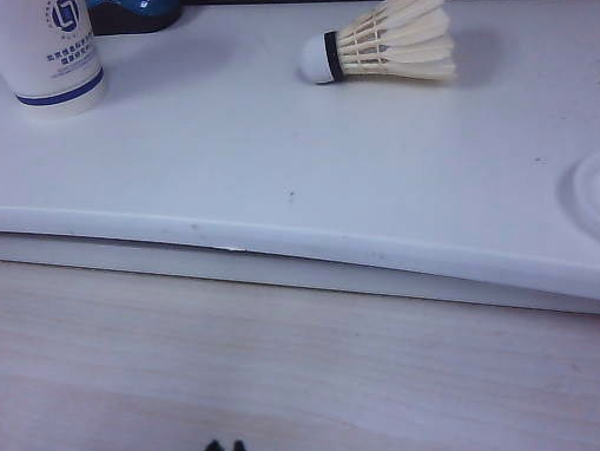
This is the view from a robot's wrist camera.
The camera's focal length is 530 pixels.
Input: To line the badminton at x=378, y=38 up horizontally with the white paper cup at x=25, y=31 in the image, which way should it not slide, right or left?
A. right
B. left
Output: A
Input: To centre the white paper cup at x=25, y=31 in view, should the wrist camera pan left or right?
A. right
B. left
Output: B
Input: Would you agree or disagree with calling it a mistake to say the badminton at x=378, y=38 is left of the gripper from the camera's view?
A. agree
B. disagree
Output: A
